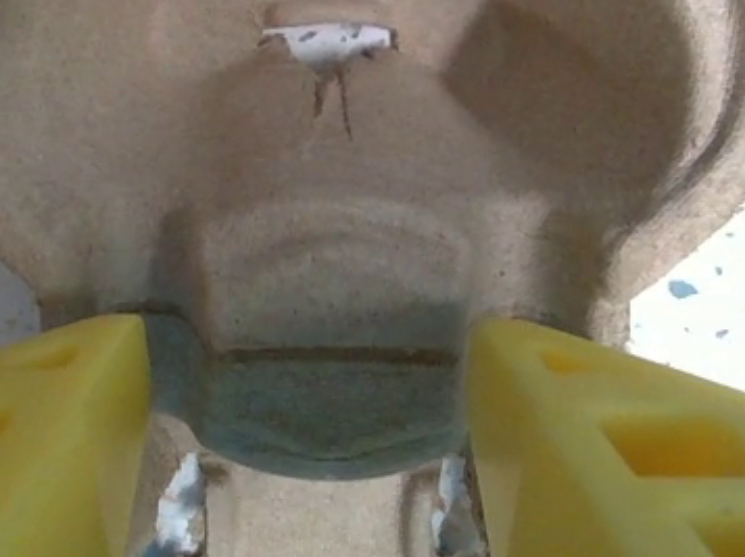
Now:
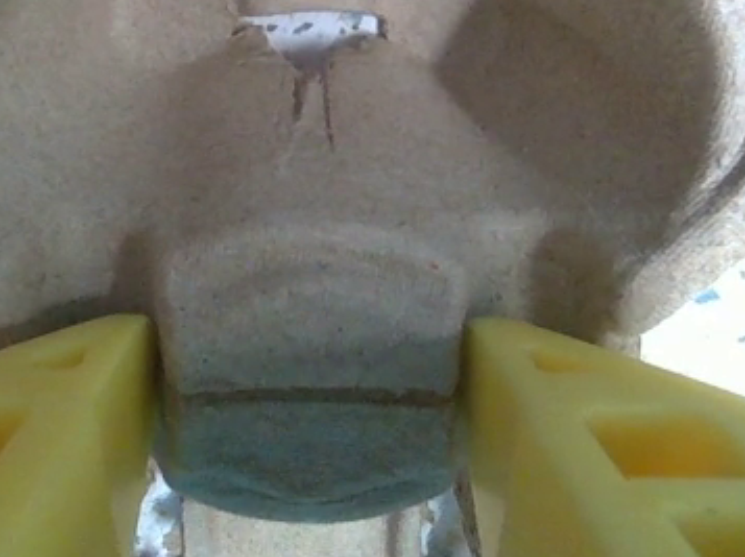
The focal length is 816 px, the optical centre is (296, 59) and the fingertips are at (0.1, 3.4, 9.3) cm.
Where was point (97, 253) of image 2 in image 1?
[138, 229]
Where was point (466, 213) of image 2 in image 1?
[471, 195]
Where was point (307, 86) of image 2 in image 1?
[327, 87]
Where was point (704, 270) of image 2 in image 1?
[683, 239]
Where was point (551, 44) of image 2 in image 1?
[547, 51]
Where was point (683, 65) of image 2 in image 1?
[661, 59]
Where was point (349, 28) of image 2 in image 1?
[364, 40]
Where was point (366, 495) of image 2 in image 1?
[381, 451]
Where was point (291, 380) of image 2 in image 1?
[313, 340]
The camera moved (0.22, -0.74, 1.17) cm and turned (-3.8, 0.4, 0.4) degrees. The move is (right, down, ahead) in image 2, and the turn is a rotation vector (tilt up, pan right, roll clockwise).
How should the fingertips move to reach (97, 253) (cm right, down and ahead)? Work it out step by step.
Same point in image 1: (138, 229)
Lens distortion: small
Corrected for the turn = (138, 229) rotated by (3.8, -0.4, -0.4) degrees = (135, 175)
Parallax in y = 175 − 253 = -78 px
Pixels from centre = 175 − 59 = 116 px
Depth = (focal length × move down − pixels from centre × move ahead) ÷ parallax = (816 × (-0.74) − 116 × 1.17) ÷ (-78) = (-603.84 − 135.72) ÷ (-78) = -739.56 ÷ (-78) = 9.5 cm
Right of the camera = (x − centre x) × depth ÷ focal length = (97 − 296) × 9.5 ÷ 816 = -2.3 cm
Down from the camera = (y − centre y) × depth ÷ focal length = (253 − 59) × 9.5 ÷ 816 = 2.3 cm
Offset = (right, down, depth) − fingertips = (-2.3, 2.3, 9.5) − (0.1, 3.4, 9.3) = (-2.4, -1.1, 0.2) cm
Between the fingers? maybe
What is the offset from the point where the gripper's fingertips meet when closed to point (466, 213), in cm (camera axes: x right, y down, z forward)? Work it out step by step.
Same point in image 1: (471, 195)
Lens distortion: small
Corrected for the turn = (471, 195) rotated by (3.8, -0.4, -0.4) degrees = (464, 139)
Parallax in y = 139 − 213 = -74 px
Pixels from centre = 139 − 59 = 80 px
Depth = (focal length × move down − pixels from centre × move ahead) ÷ parallax = (816 × (-0.74) − 80 × 1.17) ÷ (-74) = (-603.84 − 93.6) ÷ (-74) = -697.44 ÷ (-74) = 9.4 cm
Right of the camera = (x − centre x) × depth ÷ focal length = (466 − 296) × 9.4 ÷ 816 = 2.0 cm
Down from the camera = (y − centre y) × depth ÷ focal length = (213 − 59) × 9.4 ÷ 816 = 1.8 cm
Offset = (right, down, depth) − fingertips = (2.0, 1.8, 9.4) − (0.1, 3.4, 9.3) = (1.9, -1.6, 0.1) cm
Between the fingers? maybe
